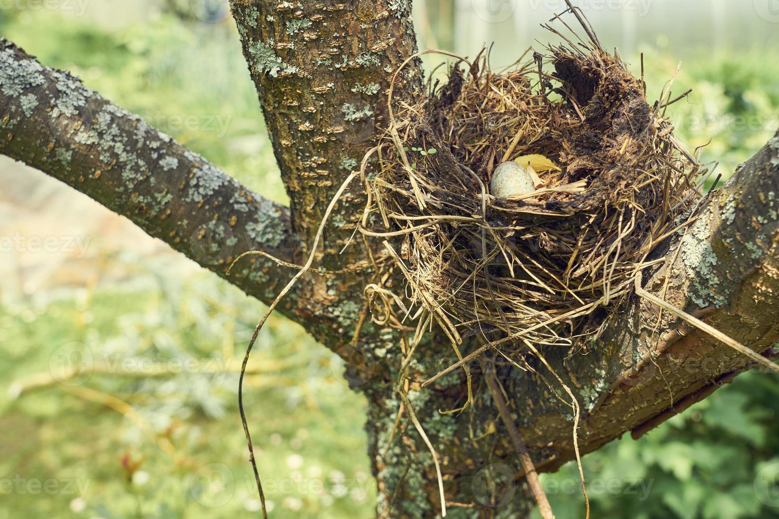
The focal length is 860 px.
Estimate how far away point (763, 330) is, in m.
0.35
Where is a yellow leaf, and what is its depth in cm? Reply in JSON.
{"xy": [536, 162], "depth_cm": 46.6}
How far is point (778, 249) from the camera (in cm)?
33.5
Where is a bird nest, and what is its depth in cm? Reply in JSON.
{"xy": [542, 225], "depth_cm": 40.1}
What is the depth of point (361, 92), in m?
0.42
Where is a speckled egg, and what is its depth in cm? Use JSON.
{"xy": [510, 180], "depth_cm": 43.4}
